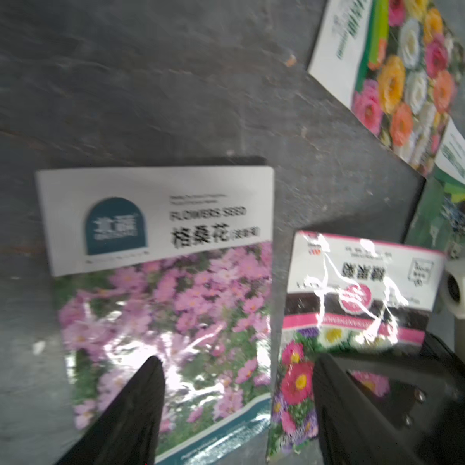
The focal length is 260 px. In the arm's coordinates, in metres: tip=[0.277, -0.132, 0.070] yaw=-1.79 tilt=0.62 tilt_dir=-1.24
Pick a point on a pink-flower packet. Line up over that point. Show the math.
Pink-flower packet: pixel (159, 282)
Going straight down, the gripper lands at: (184, 310)
Offset right in the picture ≈ -0.012 m
Offset up in the picture ≈ 0.017 m
Picture right, in the arm's axes = (cos(yaw), sin(yaw)) = (cos(-1.79), sin(-1.79)) = (-0.217, -0.976)
Picture up, in the arm's axes = (-sin(yaw), cos(yaw)) = (0.976, -0.217)
Move = offset right × picture right + offset up × picture up = -0.012 × (-0.217, -0.976) + 0.017 × (0.976, -0.217) = (0.019, 0.008) m
Goal = tip + move = (0.277, -0.132) + (0.019, 0.008) = (0.296, -0.124) m
Distance to move = √(0.019² + 0.008²) = 0.021 m
Lined up before moving (within 0.02 m)? 0.021 ≥ 0.02, so no
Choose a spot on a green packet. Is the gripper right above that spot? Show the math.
Green packet: pixel (445, 209)
Going straight down, the gripper lands at: (184, 310)
Offset right in the picture ≈ 0.298 m
Offset up in the picture ≈ 0.036 m
Picture right, in the arm's axes = (cos(yaw), sin(yaw)) = (cos(-1.79), sin(-1.79)) = (-0.217, -0.976)
Picture up, in the arm's axes = (-sin(yaw), cos(yaw)) = (0.976, -0.217)
Move = offset right × picture right + offset up × picture up = 0.298 × (-0.217, -0.976) + 0.036 × (0.976, -0.217) = (-0.030, -0.299) m
Goal = tip + move = (0.277, -0.132) + (-0.030, -0.299) = (0.247, -0.431) m
Distance to move = √((-0.030)² + (-0.299)²) = 0.301 m
Lined up (within 0.02 m)? 0.301 ≥ 0.02, so no
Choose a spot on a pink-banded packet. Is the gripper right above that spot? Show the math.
Pink-banded packet: pixel (345, 314)
Going straight down, the gripper lands at: (184, 310)
Offset right in the picture ≈ 0.118 m
Offset up in the picture ≈ -0.026 m
Picture right, in the arm's axes = (cos(yaw), sin(yaw)) = (cos(-1.79), sin(-1.79)) = (-0.217, -0.976)
Picture up, in the arm's axes = (-sin(yaw), cos(yaw)) = (0.976, -0.217)
Move = offset right × picture right + offset up × picture up = 0.118 × (-0.217, -0.976) + (-0.026) × (0.976, -0.217) = (-0.051, -0.110) m
Goal = tip + move = (0.277, -0.132) + (-0.051, -0.110) = (0.226, -0.242) m
Distance to move = √((-0.051)² + (-0.110)²) = 0.121 m
Lined up (within 0.02 m)? 0.121 ≥ 0.02, so no
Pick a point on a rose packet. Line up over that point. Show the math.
Rose packet: pixel (396, 72)
Going straight down, the gripper lands at: (184, 310)
Offset right in the picture ≈ 0.180 m
Offset up in the picture ≈ 0.145 m
Picture right, in the arm's axes = (cos(yaw), sin(yaw)) = (cos(-1.79), sin(-1.79)) = (-0.217, -0.976)
Picture up, in the arm's axes = (-sin(yaw), cos(yaw)) = (0.976, -0.217)
Move = offset right × picture right + offset up × picture up = 0.180 × (-0.217, -0.976) + 0.145 × (0.976, -0.217) = (0.102, -0.207) m
Goal = tip + move = (0.277, -0.132) + (0.102, -0.207) = (0.379, -0.339) m
Distance to move = √(0.102² + (-0.207)²) = 0.231 m
Lined up before moving (within 0.02 m)? 0.231 ≥ 0.02, so no
